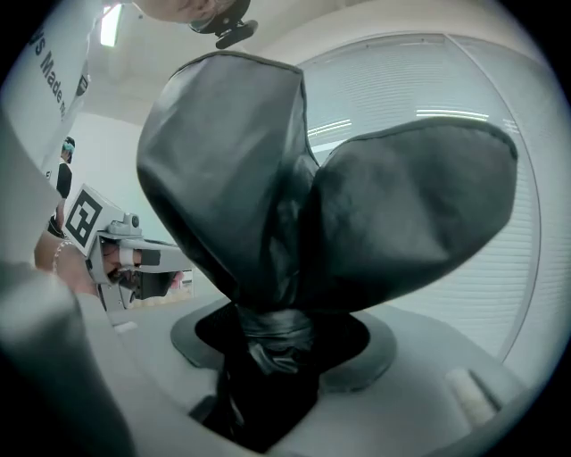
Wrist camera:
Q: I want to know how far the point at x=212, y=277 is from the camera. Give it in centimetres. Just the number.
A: 6.9
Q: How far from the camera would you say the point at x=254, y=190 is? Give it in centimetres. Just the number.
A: 6.7
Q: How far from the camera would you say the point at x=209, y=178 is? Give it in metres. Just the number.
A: 0.056
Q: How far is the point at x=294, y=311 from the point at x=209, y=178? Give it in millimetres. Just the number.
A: 92
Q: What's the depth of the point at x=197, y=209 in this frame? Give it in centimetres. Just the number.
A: 5.5
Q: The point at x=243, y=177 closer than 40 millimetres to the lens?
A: no
